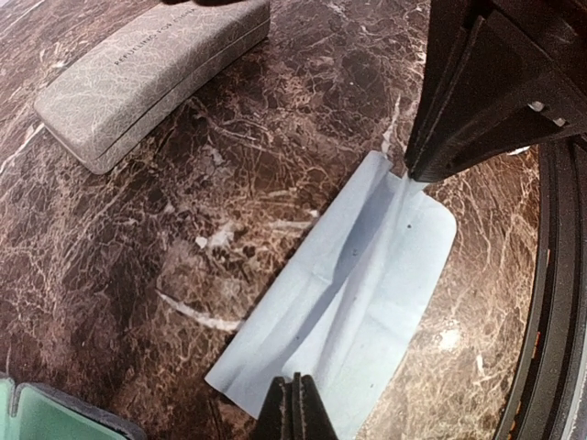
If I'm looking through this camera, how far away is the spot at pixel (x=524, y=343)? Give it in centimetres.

12.8 centimetres

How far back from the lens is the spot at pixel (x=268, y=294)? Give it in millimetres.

133 millimetres

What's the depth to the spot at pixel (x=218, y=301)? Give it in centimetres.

13.2 centimetres

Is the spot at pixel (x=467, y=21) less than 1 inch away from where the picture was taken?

no

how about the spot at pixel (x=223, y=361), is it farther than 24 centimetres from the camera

no

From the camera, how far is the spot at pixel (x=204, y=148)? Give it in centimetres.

16.3 centimetres

